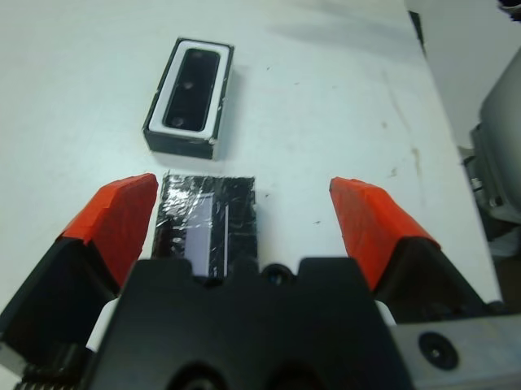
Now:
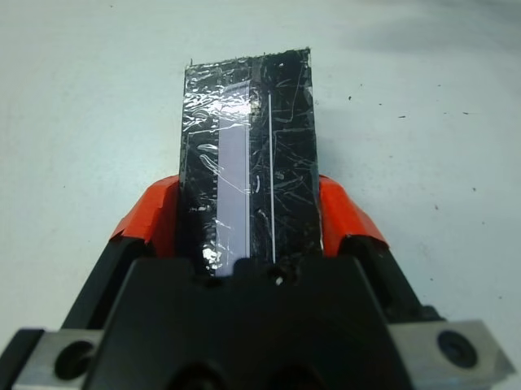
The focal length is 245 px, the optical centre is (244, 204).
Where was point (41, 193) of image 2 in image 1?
[43, 94]
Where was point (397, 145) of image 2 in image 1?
[297, 99]
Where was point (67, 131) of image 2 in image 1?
[68, 58]
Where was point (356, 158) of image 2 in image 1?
[270, 103]
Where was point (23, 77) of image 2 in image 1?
[35, 19]
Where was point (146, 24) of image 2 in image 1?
[139, 0]
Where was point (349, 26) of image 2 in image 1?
[284, 27]
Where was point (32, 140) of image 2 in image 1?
[39, 61]
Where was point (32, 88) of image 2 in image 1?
[42, 28]
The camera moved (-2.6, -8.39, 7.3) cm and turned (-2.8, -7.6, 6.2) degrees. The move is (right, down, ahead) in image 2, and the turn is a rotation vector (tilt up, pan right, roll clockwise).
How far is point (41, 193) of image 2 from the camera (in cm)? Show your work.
In image 1: (43, 94)
Lens distortion: small
Without the rotation = (43, 94) rotated by (2.8, 7.6, -6.2) degrees = (79, 110)
Disparity in y = 110 - 193 = -83 px
Pixels from centre = 110 - 204 = -94 px
Depth = (focal length * move down - pixels from centre * move ahead) / disparity = (245 * (-8.39) - (-94) * 7.3) / (-83) = (-2055.55 - (-686.2)) / (-83) = -1369.35 / (-83) = 16.5 cm
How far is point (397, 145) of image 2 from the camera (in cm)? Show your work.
In image 1: (297, 99)
Lens distortion: small
Without the rotation = (297, 99) rotated by (2.8, 7.6, -6.2) degrees = (321, 73)
Disparity in x = 321 - 397 = -76 px
Pixels from centre = 321 - 244 = 77 px
Depth = (focal length * move right - pixels from centre * move ahead) / disparity = (245 * (-2.6) - 77 * 7.3) / (-76) = (-637 - 562.1) / (-76) = -1199.1 / (-76) = 15.8 cm
